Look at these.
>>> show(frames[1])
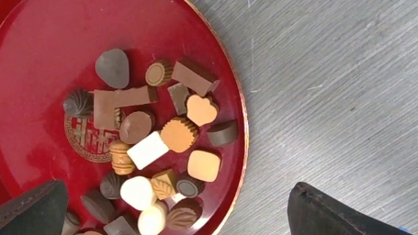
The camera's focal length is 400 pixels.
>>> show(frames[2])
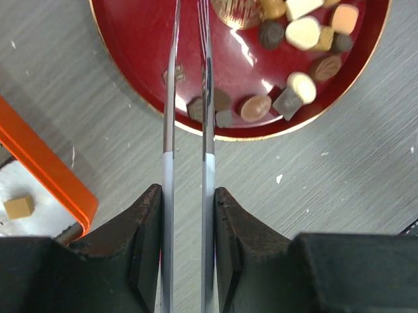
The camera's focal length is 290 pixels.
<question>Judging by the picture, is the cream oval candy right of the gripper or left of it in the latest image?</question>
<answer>right</answer>
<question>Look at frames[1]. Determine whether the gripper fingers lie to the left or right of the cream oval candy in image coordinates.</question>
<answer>right</answer>
